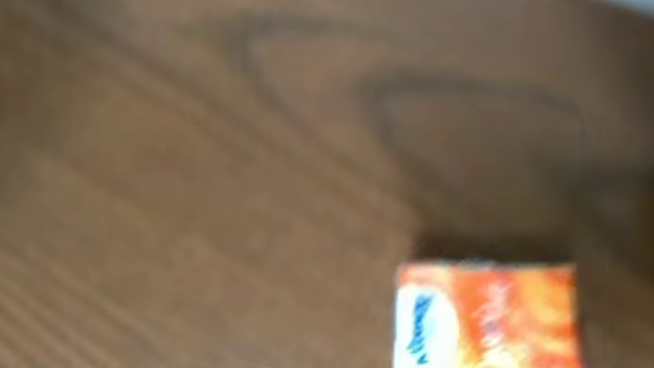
Work out how far the spot at pixel (232,341) is from the camera's viewpoint. Tell me briefly.
Around 0.279 meters.
what depth is the spot at pixel (581,236) at
Answer in a sentence.
The camera is 0.285 meters from the spot at pixel (581,236).
I'd like to know the distance between the spot at pixel (210,70) and the spot at pixel (355,65). Tell me briefly.
Somewhere around 0.080 meters.
How far is the spot at pixel (572,98) from me, looking through this camera? Answer in a sentence.
It's 0.310 meters away.
distance camera the spot at pixel (30,276)
Tell me briefly.
Close to 0.297 meters.
What depth would a depth sensor at the camera report for the spot at pixel (210,70)? Tell me briefly.
Maybe 0.331 meters.
